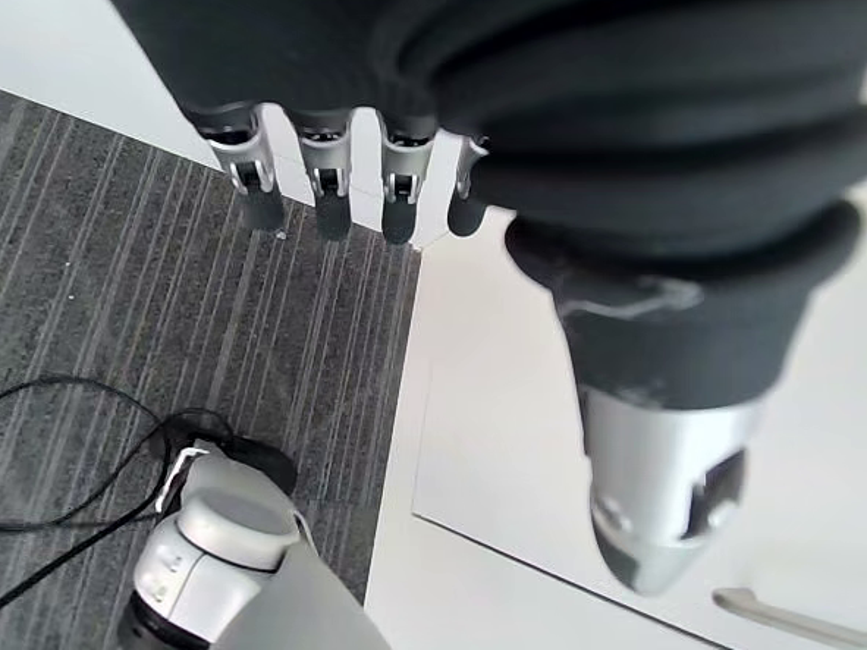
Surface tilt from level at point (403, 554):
90°
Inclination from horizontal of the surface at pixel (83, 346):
0°
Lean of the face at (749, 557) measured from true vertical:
3°
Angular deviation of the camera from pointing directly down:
29°
